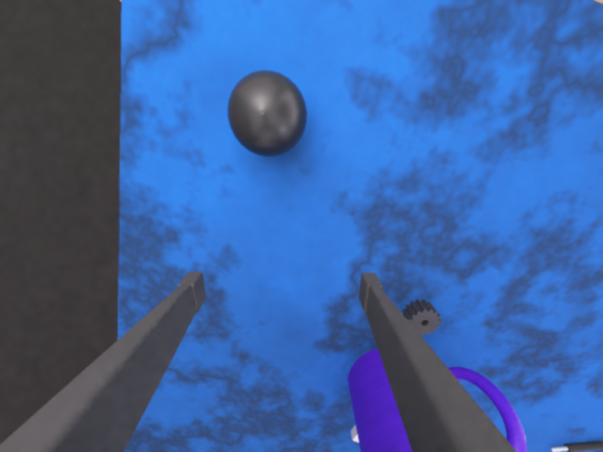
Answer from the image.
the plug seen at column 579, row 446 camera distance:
11.0 in
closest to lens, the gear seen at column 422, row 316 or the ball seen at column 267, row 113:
the ball
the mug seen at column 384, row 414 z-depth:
7.4 in
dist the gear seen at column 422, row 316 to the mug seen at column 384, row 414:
3.2 in
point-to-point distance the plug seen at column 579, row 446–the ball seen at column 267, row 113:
19.1 in
